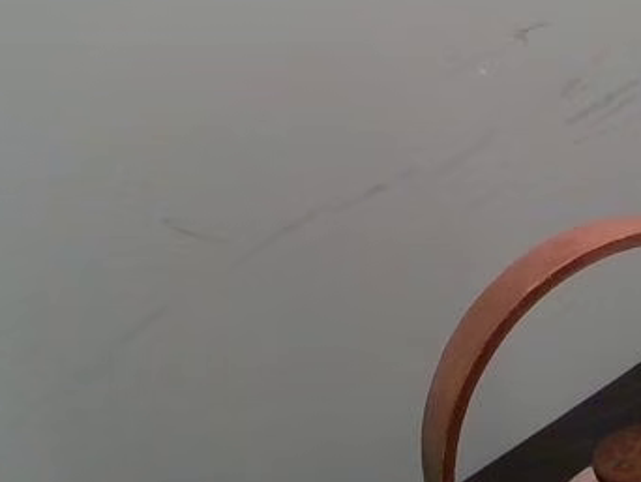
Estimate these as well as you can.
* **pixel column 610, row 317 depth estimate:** 0.469 meters
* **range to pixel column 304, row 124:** 0.401 meters
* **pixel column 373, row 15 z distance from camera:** 0.393 meters
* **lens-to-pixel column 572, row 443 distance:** 0.451 meters
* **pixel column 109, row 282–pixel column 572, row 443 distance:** 0.287 meters
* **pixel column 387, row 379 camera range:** 0.450 meters
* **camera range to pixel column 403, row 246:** 0.429 meters
